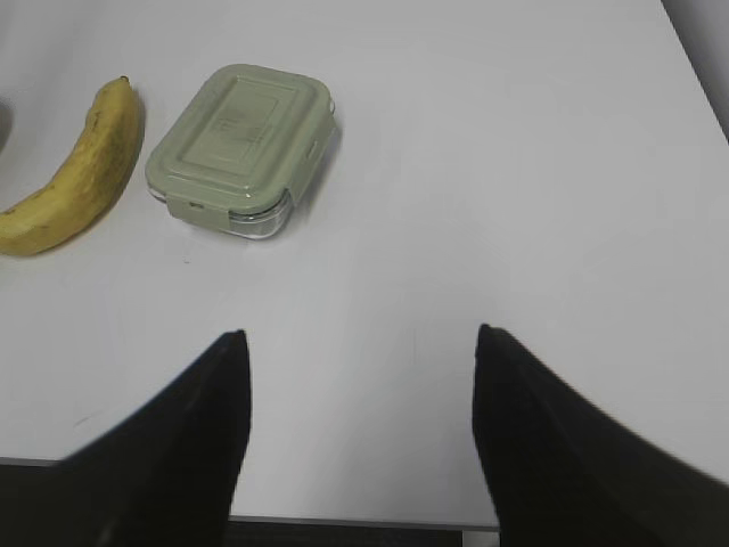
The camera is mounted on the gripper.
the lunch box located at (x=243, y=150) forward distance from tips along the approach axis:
288 mm
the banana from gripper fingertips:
366 mm
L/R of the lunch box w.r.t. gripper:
left
